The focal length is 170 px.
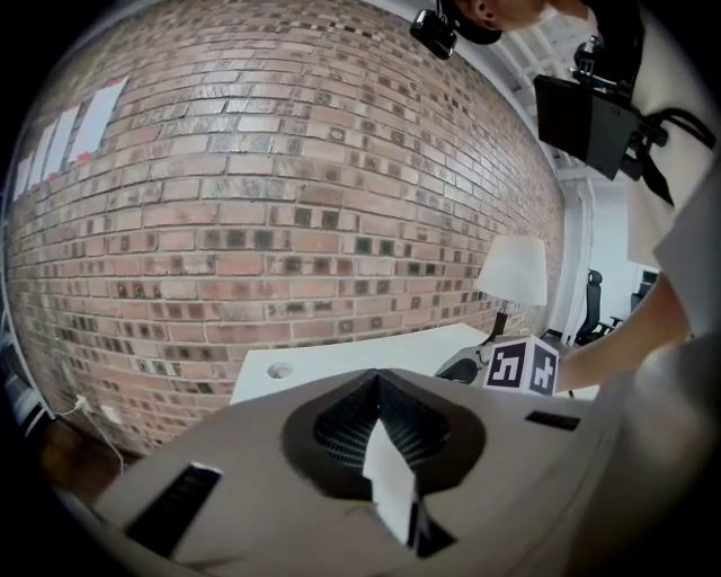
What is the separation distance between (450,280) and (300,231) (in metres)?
0.554

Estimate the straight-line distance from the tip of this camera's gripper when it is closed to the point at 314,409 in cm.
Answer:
5.8

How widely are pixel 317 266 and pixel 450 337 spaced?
0.508 m

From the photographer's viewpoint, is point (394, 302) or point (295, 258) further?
point (394, 302)

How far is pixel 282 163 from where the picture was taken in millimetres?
333

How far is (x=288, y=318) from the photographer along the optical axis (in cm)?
41.7

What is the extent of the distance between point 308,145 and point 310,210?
170mm

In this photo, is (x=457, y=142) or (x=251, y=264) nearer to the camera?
(x=251, y=264)

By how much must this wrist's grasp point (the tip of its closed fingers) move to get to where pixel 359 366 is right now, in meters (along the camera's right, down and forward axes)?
(-0.024, 0.145, 0.273)

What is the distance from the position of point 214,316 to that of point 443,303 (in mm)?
743

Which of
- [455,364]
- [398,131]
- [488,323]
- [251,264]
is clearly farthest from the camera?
[488,323]

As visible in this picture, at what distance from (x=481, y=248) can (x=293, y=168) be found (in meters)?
0.780

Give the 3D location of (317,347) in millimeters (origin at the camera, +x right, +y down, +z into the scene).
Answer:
(-134, 173, 436)

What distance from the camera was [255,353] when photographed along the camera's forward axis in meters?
0.368

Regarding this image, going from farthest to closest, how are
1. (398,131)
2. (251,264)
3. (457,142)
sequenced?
1. (457,142)
2. (398,131)
3. (251,264)

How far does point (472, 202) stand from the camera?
60.3cm

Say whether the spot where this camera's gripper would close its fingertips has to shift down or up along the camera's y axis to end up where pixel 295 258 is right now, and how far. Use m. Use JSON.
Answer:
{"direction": "up", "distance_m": 0.116}

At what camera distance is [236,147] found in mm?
276

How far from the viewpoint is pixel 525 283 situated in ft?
1.060

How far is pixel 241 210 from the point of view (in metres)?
0.322

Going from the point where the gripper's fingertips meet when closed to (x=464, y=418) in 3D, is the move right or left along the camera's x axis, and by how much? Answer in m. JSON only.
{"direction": "right", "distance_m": 0.028}

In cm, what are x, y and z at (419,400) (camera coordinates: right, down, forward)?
(2.4, 5.2, 6.5)

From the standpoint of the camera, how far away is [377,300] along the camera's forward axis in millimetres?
512

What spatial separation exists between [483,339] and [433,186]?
585 mm

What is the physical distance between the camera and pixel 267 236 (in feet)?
1.179

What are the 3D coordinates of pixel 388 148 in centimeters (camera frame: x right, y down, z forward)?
(6.3, -40.3, 42.3)

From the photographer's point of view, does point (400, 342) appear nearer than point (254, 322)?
No
